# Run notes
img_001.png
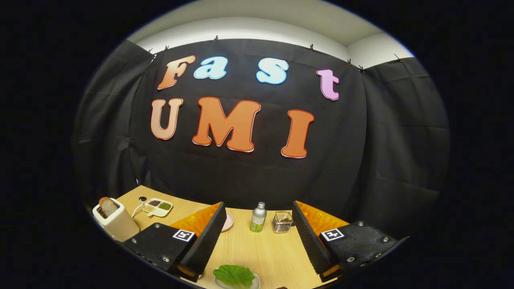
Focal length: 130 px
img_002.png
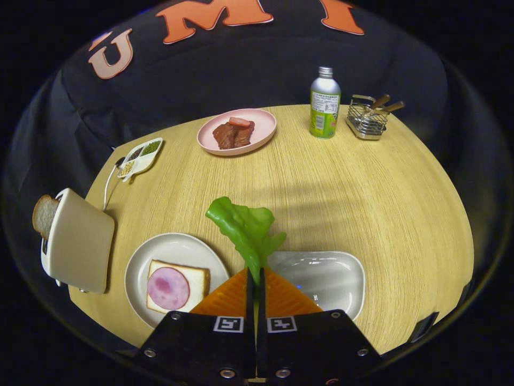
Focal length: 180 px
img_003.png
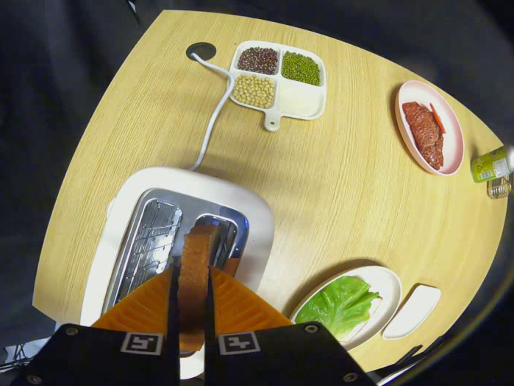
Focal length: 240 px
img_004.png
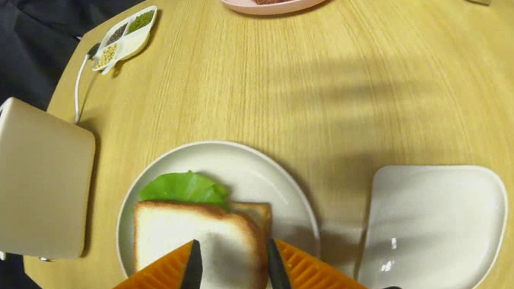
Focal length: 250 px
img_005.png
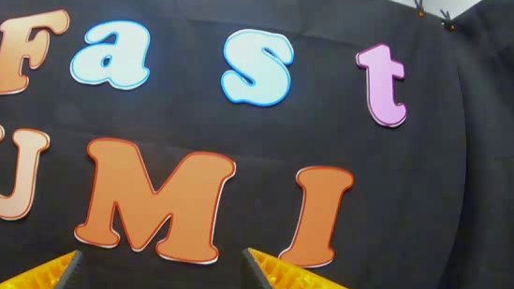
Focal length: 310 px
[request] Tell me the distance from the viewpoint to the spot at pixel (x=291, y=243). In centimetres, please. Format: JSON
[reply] {"estimate_cm": 72.0}
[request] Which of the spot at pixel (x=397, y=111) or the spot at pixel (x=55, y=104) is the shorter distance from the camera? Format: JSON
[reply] {"estimate": "spot at pixel (x=55, y=104)"}
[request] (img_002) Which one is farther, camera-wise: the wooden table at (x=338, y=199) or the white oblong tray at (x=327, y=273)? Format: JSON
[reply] {"estimate": "wooden table"}
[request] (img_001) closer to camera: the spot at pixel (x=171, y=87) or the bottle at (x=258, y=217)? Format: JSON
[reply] {"estimate": "bottle at (x=258, y=217)"}
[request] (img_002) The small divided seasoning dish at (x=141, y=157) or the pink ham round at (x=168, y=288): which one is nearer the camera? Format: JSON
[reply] {"estimate": "pink ham round"}
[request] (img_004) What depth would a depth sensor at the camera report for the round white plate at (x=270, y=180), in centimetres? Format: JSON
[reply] {"estimate_cm": 21.4}
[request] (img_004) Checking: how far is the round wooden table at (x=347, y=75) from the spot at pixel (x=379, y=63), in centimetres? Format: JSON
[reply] {"estimate_cm": 4.0}
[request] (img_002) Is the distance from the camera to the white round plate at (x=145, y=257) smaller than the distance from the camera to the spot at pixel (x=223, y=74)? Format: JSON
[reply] {"estimate": true}
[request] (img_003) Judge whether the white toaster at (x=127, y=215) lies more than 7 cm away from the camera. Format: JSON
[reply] {"estimate": true}
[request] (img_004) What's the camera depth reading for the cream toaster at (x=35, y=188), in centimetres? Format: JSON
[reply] {"estimate_cm": 20.7}
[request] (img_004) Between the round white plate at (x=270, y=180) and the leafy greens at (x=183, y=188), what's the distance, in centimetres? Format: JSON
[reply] {"estimate_cm": 8.4}
